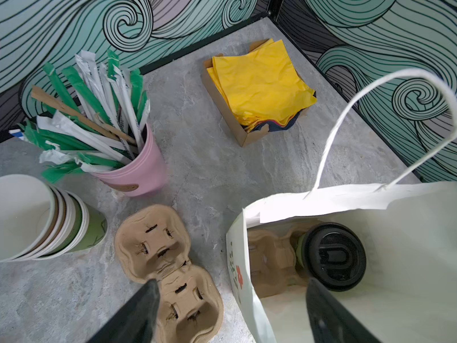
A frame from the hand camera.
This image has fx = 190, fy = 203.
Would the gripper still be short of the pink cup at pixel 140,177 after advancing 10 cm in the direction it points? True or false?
True

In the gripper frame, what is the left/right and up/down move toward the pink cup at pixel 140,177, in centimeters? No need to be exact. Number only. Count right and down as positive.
[-14, 5]

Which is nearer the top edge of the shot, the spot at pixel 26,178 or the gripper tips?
The spot at pixel 26,178

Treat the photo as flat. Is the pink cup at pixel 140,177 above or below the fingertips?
Above

